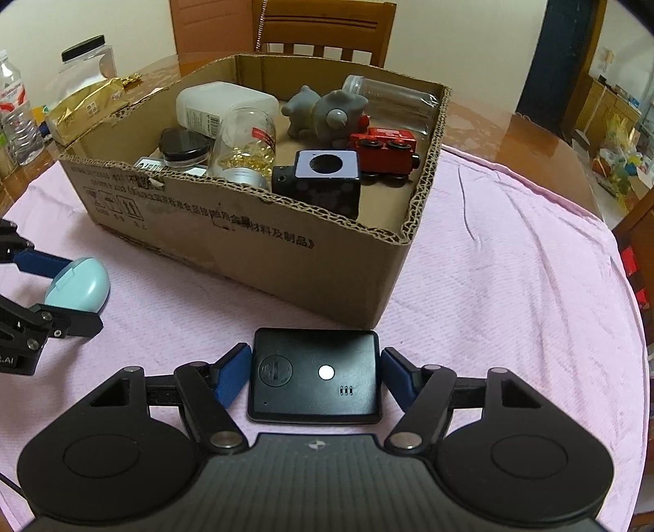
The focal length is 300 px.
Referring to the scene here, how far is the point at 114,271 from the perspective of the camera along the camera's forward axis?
0.186m

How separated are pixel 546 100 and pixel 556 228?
11.867 ft

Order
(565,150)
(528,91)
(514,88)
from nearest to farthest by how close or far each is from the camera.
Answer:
1. (565,150)
2. (514,88)
3. (528,91)

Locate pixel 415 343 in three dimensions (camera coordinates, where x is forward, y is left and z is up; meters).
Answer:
(0.165, -0.056, -0.035)

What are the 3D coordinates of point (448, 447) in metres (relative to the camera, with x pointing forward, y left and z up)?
(0.051, -0.027, -0.034)

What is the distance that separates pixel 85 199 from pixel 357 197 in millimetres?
204

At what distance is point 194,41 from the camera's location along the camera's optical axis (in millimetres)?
1203

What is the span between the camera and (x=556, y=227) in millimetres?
225

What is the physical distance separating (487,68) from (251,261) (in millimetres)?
1986

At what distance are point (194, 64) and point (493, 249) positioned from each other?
64.1cm

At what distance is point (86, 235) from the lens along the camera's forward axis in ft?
0.674

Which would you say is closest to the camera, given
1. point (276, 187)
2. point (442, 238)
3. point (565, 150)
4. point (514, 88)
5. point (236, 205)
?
point (236, 205)

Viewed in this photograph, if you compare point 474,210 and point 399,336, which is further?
point 474,210

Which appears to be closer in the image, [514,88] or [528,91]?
[514,88]

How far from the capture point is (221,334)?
16.6 cm

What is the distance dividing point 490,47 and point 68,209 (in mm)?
2024

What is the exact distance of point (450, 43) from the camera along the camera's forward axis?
1.267 meters

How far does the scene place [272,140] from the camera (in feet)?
0.622

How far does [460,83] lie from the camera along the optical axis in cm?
144.2

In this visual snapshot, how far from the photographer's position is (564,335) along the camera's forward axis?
0.530 feet

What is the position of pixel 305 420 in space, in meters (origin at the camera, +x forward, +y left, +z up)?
(0.123, 0.005, -0.061)

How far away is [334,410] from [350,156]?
0.127m
